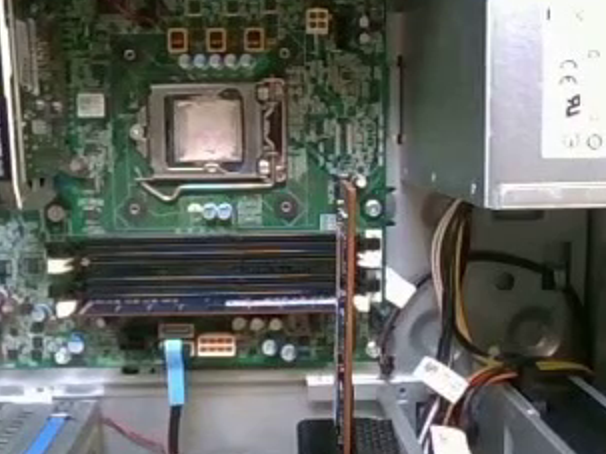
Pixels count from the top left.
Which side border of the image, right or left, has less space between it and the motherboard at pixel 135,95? Left
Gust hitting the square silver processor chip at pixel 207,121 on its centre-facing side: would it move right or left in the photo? Left
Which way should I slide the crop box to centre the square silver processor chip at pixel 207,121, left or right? Left
